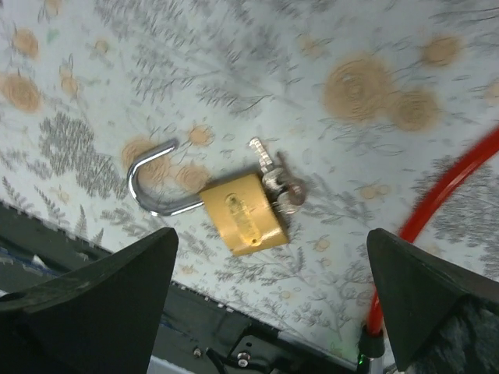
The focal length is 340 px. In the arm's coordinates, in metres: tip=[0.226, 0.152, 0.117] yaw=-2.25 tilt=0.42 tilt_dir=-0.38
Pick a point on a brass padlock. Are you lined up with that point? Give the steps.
Brass padlock: at (246, 220)
Where the gripper would land: (293, 145)
Gap right in the picture ≈ -0.035 m
Gap up in the picture ≈ -0.057 m
Picture right, in the arm's axes = (cos(yaw), sin(yaw)) = (cos(-2.25), sin(-2.25)) = (-0.628, -0.778)
Picture up, in the arm's axes = (-sin(yaw), cos(yaw)) = (0.778, -0.628)
Move = gap right * picture right + gap up * picture up = -0.035 * (-0.628, -0.778) + (-0.057) * (0.778, -0.628) = (-0.022, 0.063) m
Target = tip + move = (0.226, 0.152) + (-0.022, 0.063) = (0.204, 0.215) m
Length of the move = sqrt((-0.022)^2 + 0.063^2) = 0.067 m
Lined up (within 0.02 m)? 0.067 >= 0.02, so no
